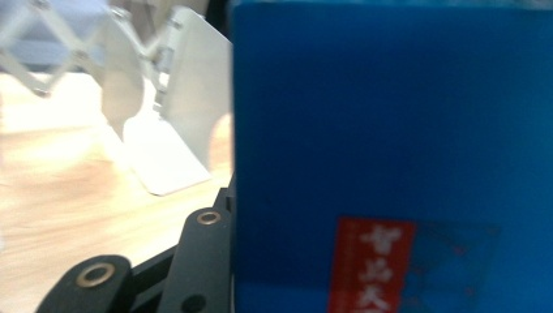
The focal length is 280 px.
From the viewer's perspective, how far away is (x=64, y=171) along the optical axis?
12.01 inches

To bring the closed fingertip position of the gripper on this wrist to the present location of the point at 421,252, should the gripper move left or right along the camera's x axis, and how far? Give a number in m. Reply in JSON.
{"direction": "right", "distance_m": 0.021}

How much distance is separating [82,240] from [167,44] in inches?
9.76

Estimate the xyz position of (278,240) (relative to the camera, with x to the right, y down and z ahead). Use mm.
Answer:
(1, 19, 64)

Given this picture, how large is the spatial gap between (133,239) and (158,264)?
252 mm

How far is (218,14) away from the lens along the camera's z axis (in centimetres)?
140.2

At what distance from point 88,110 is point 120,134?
89 mm

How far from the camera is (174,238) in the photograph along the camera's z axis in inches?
12.09

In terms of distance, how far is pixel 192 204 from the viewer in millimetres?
351

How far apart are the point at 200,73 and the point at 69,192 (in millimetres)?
199

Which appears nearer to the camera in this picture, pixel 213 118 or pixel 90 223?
pixel 90 223

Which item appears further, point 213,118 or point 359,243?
point 213,118

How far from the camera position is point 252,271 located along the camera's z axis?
67 millimetres

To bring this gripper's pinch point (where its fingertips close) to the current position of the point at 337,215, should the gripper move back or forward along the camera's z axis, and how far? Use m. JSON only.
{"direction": "back", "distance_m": 0.052}

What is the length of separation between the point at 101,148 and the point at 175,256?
1.137ft

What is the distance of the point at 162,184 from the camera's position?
1.142 feet

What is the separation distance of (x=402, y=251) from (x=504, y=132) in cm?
3.0

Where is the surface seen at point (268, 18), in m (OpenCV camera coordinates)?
(-0.001, -0.025, 0.051)

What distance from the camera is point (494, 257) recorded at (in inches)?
2.34

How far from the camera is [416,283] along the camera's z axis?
6.2 centimetres

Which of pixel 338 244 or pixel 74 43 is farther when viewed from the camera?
pixel 74 43

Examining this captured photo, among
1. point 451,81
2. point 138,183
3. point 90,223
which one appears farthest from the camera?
point 138,183

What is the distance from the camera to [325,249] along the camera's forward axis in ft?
0.206

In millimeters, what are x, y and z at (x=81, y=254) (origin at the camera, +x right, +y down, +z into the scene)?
(-177, 91, 255)

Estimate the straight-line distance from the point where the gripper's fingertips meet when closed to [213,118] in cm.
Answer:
27.3

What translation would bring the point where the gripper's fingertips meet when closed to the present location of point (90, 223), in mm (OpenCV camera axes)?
(-195, 61, 166)

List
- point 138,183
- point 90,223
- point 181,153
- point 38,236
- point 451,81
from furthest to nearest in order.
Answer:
1. point 181,153
2. point 138,183
3. point 90,223
4. point 38,236
5. point 451,81
